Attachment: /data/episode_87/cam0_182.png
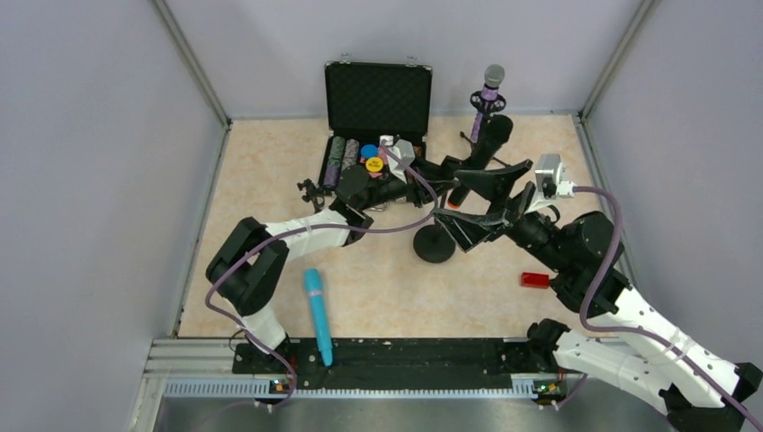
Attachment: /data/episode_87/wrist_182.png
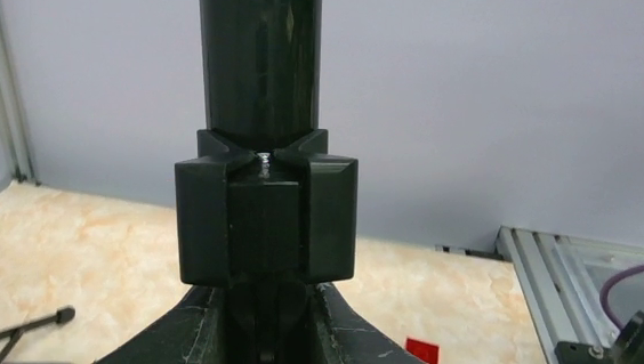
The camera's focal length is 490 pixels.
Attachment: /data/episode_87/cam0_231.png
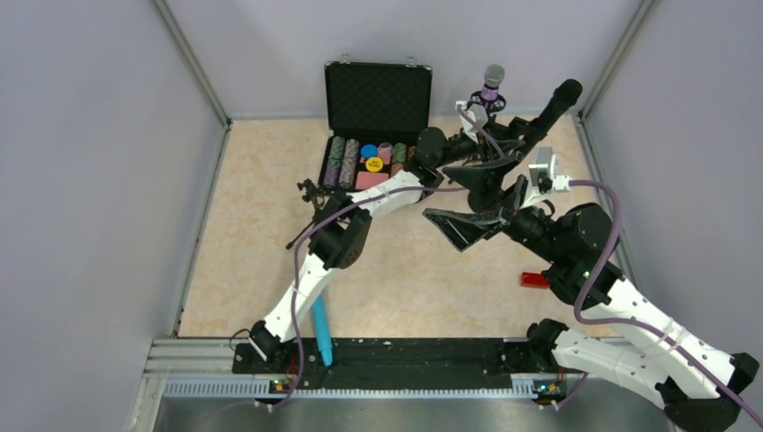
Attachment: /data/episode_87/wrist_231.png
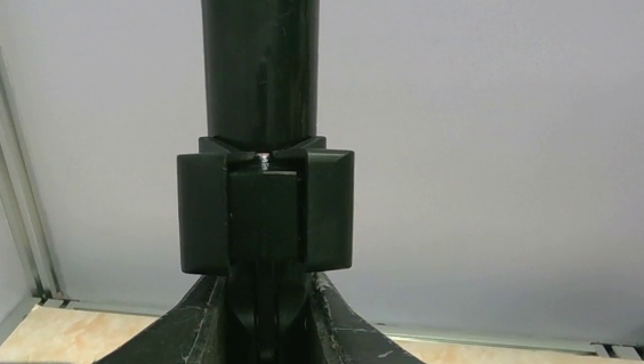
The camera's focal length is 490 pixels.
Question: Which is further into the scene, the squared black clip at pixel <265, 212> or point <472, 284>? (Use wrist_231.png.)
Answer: My answer is point <472, 284>.

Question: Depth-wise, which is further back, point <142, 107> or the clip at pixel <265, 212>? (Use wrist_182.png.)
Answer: Looks like point <142, 107>.

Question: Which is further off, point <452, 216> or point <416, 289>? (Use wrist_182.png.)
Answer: It's point <452, 216>.

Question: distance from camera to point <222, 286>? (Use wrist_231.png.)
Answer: Close to 12.1 cm.

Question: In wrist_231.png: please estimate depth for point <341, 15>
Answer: Roughly 45.8 cm.

